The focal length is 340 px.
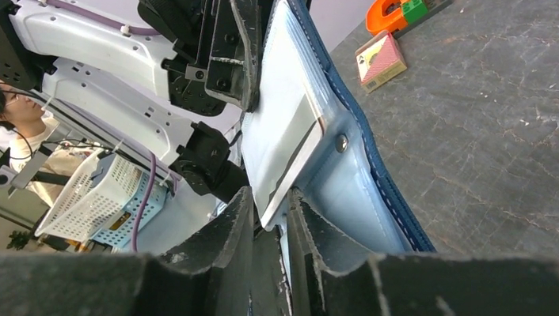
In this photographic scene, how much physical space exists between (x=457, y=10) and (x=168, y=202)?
733 mm

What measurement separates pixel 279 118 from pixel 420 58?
0.402m

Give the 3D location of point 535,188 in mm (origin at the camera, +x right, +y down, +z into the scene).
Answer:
(201, 24, 270)

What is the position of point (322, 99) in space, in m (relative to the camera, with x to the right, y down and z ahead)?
(0.014, -0.019, 0.113)

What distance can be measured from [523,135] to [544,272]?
330mm

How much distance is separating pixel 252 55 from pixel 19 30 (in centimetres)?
33.7

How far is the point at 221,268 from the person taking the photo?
0.064 metres

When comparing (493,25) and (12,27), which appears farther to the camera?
(493,25)

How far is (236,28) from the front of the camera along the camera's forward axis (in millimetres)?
224

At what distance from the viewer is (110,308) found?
3.1 cm

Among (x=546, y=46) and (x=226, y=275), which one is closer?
(x=226, y=275)

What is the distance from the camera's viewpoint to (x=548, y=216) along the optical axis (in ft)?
0.827

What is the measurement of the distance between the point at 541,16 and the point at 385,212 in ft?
1.293

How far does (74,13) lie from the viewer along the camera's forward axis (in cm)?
36.2

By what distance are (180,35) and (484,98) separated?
0.311 m

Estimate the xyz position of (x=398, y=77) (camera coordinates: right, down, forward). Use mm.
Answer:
(169, -114, 486)

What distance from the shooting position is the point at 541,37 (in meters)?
0.350

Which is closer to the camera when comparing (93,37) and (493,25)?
(93,37)

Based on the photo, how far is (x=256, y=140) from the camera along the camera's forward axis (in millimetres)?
177

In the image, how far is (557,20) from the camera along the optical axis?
348 mm

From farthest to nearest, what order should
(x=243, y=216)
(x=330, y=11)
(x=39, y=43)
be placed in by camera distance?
(x=330, y=11)
(x=39, y=43)
(x=243, y=216)

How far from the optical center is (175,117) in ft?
1.625

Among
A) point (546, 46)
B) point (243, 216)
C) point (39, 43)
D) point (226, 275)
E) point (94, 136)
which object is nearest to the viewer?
point (226, 275)
